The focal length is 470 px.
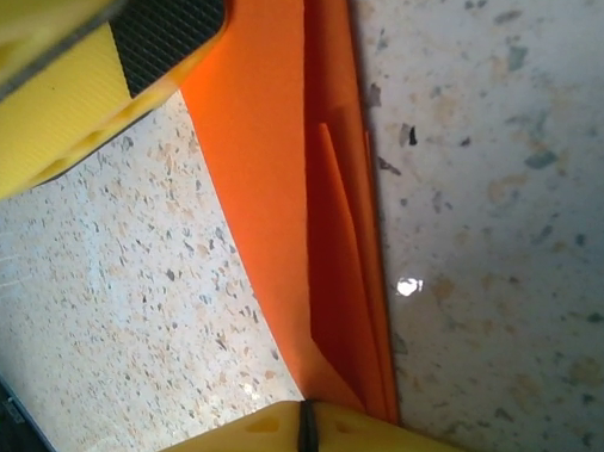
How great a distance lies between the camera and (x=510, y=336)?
0.06m

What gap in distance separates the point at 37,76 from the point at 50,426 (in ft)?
1.02

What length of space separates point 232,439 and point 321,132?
5.0 cm

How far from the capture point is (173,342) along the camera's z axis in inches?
5.36

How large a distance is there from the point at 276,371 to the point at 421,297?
0.05 meters

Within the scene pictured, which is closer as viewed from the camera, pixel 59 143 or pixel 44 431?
pixel 59 143

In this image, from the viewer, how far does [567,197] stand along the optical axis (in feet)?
0.17

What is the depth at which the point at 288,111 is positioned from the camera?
77 millimetres

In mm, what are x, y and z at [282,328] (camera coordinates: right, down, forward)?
(-4, 21, 93)

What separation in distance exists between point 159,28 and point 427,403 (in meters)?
0.07

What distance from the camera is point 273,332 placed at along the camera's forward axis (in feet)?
0.31

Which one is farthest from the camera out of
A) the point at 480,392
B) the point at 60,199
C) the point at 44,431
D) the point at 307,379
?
the point at 44,431

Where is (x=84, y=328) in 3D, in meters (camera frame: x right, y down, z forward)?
(-0.093, 0.044, 0.196)

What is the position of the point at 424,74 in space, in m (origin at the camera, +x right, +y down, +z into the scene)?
(0.016, -0.020, 0.061)

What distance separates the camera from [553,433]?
0.06 m

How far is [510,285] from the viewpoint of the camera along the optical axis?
0.196ft

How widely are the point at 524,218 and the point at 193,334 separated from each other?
9.4 cm

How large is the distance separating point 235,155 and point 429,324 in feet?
0.15

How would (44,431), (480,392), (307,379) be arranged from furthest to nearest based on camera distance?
1. (44,431)
2. (307,379)
3. (480,392)

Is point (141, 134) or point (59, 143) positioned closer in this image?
point (59, 143)

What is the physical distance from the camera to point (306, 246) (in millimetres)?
82

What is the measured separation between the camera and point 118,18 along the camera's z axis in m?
0.08

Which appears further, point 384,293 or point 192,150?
point 192,150
